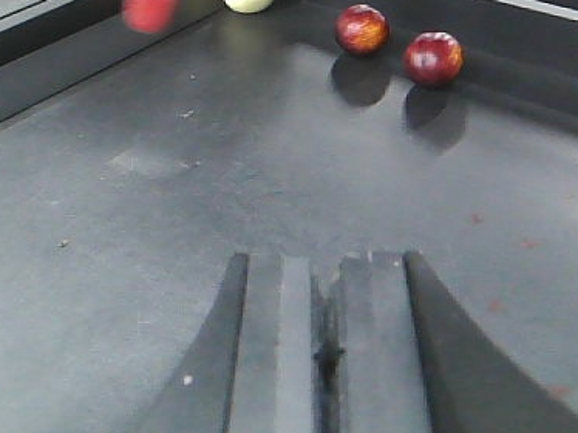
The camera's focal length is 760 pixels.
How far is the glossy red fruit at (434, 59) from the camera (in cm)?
81.2
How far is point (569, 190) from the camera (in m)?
0.68
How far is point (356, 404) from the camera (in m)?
0.09
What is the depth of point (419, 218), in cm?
65.3
